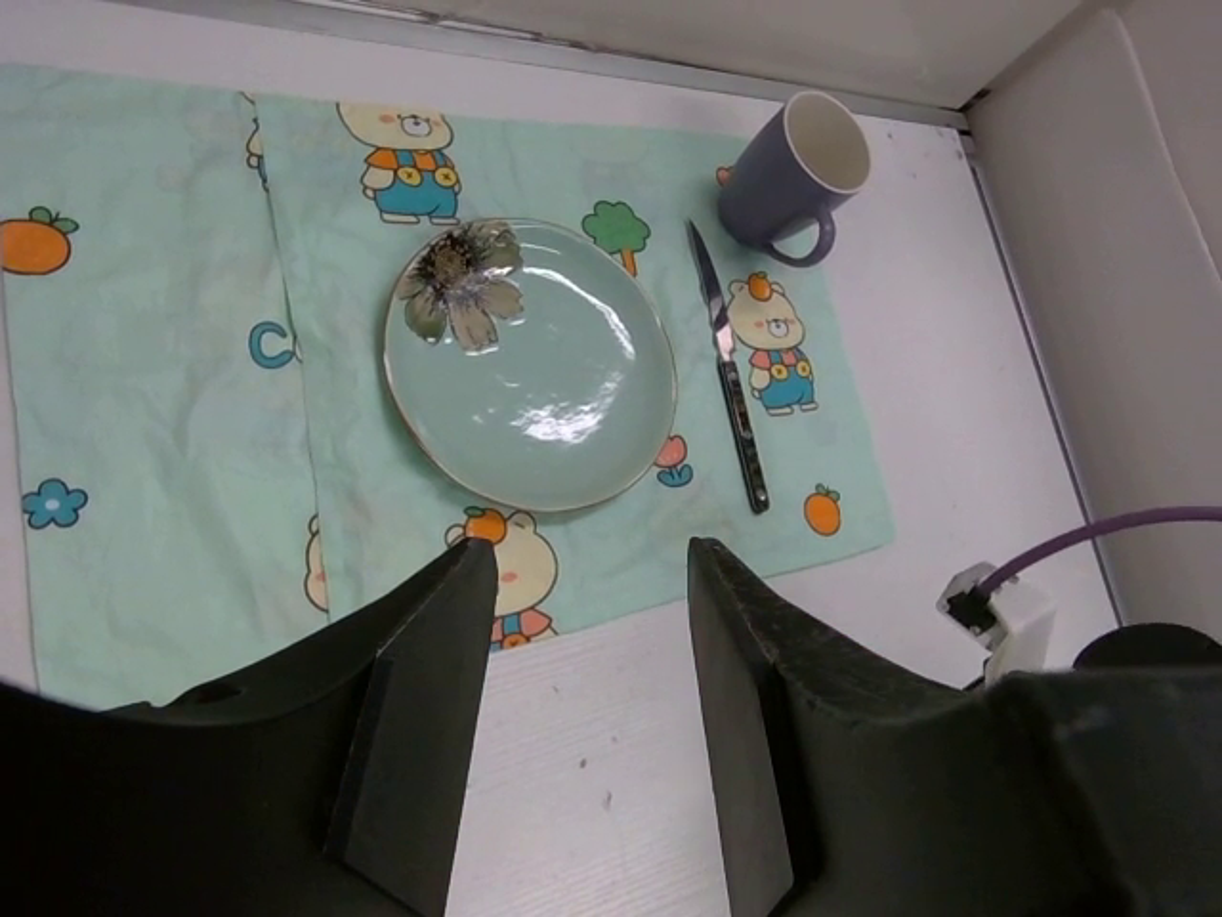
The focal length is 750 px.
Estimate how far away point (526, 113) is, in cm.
54.4
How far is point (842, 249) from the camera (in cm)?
66.3
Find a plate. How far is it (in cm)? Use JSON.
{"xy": [535, 373], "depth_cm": 48.9}
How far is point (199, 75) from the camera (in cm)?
44.2
